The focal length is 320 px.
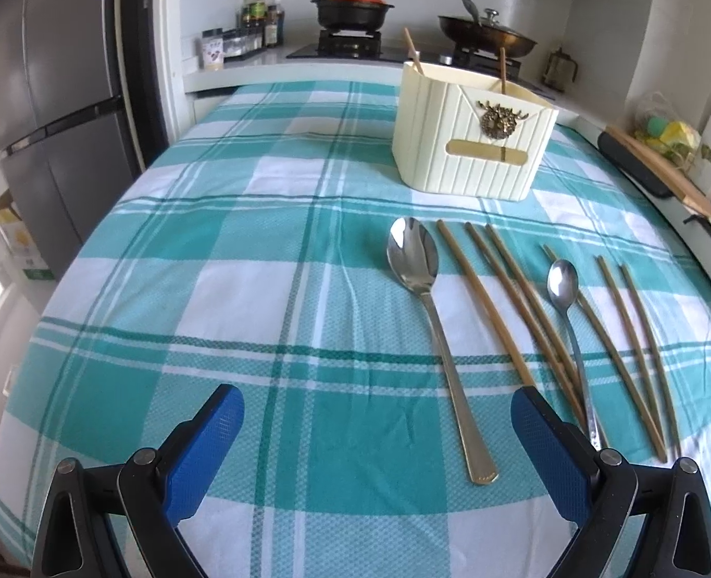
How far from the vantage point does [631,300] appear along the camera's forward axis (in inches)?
9.68

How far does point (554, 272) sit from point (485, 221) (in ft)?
0.312

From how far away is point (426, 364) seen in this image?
19.6 cm

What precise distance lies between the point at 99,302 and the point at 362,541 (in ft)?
0.865

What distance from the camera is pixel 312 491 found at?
14.0 centimetres

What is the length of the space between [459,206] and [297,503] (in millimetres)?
303

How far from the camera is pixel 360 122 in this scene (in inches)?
18.42

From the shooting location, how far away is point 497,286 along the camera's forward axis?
245 millimetres

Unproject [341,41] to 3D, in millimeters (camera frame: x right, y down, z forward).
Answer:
(-52, -723, 737)

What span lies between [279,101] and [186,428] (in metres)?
0.633

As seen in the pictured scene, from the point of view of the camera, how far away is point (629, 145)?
46.0 cm

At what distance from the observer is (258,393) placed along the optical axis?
0.177 meters

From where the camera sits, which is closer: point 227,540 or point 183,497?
point 183,497

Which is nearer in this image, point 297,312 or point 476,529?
point 476,529

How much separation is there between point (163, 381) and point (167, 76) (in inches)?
29.27

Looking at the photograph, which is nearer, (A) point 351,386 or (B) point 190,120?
(A) point 351,386

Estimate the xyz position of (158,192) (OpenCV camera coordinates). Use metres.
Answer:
(-0.237, -0.116, 0.319)

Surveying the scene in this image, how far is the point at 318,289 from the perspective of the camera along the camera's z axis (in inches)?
9.14

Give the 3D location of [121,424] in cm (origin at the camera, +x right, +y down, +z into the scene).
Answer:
(-14.9, 8.3, 14.9)

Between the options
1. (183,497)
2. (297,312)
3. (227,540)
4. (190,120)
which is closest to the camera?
(183,497)

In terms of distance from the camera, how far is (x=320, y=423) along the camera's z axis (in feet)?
0.547

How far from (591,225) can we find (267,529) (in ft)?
1.495

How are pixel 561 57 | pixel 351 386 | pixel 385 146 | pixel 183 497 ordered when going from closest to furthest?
pixel 183 497 → pixel 351 386 → pixel 385 146 → pixel 561 57
